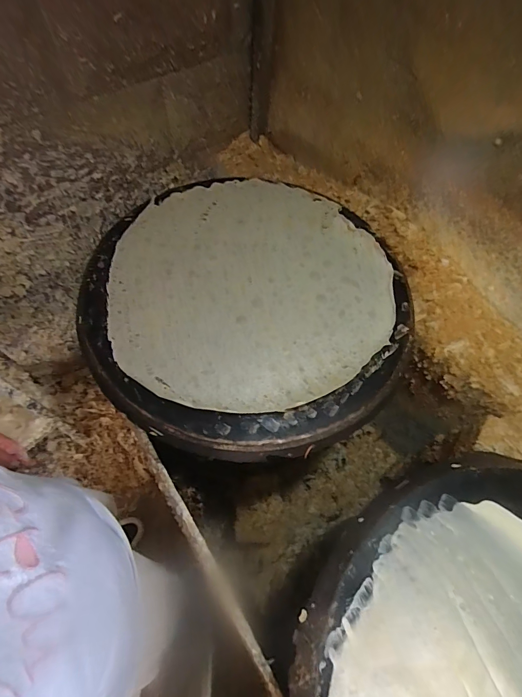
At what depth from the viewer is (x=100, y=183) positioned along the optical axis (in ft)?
2.490

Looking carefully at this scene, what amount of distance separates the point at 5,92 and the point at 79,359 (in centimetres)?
76.0

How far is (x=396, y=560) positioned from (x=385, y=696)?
13.8cm

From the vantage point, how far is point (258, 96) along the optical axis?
0.789 metres

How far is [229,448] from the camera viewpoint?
54.3 centimetres

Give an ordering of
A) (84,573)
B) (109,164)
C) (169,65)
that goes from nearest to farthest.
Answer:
(84,573), (169,65), (109,164)

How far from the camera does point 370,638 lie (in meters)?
0.432

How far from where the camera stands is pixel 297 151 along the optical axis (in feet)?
2.819

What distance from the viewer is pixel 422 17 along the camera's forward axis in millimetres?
558

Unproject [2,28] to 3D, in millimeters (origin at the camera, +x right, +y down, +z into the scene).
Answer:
(-348, -431, 480)

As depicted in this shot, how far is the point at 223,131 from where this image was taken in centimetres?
83.2

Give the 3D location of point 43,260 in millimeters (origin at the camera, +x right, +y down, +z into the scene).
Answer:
(-495, -200, 811)

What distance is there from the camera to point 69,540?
32.5 centimetres

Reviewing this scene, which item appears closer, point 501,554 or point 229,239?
point 501,554

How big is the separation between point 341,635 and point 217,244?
24.35 inches

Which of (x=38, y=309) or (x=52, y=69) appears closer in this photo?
(x=52, y=69)

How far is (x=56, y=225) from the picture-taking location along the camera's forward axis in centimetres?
77.2

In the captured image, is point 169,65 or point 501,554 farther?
point 169,65

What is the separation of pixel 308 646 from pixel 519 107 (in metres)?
0.824

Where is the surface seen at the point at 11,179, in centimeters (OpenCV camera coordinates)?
(-45.1, -30.5, 64.4)

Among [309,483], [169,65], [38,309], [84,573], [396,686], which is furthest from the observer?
[309,483]

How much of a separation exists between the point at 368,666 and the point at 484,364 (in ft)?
1.902

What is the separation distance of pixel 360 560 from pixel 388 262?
0.519m
